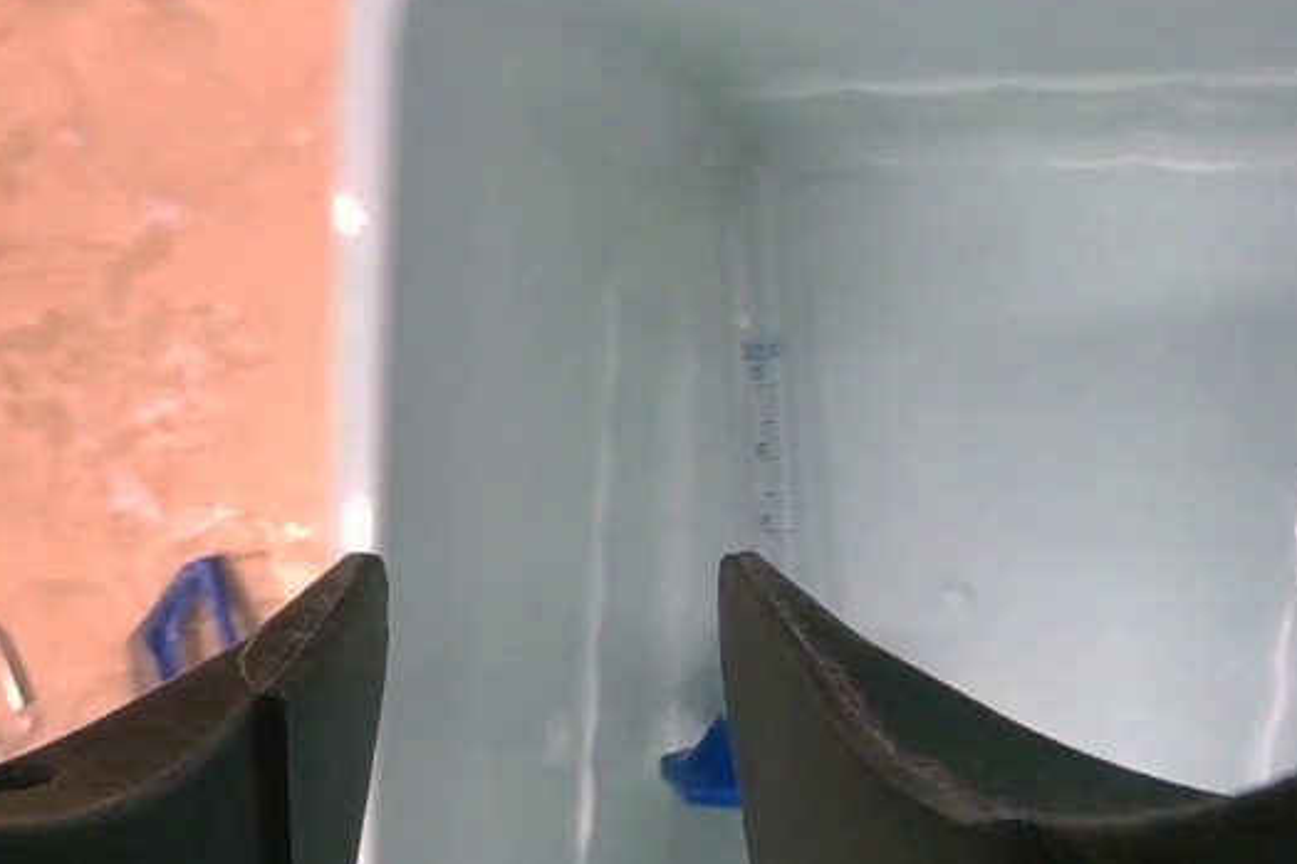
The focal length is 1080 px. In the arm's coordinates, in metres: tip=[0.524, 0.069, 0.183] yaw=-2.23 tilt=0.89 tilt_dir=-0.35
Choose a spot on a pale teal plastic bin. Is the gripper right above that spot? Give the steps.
Pale teal plastic bin: at (1092, 134)
Where the gripper would land: (764, 481)
Error right in the image ≈ 0.082 m
Error up in the image ≈ 0.089 m
Image right, in the arm's axes = (cos(yaw), sin(yaw)) = (cos(-2.23), sin(-2.23)) = (-0.612, -0.790)
Image up, in the arm's axes = (-sin(yaw), cos(yaw)) = (0.790, -0.612)
Move = error right × image right + error up × image up = 0.082 × (-0.612, -0.790) + 0.089 × (0.790, -0.612) = (0.020, -0.119) m
Target = tip + move = (0.524, 0.069) + (0.020, -0.119) = (0.544, -0.050) m
Length of the move = √(0.020² + (-0.119)²) = 0.121 m
Lined up (within 0.02 m)? 0.121 ≥ 0.02, so no
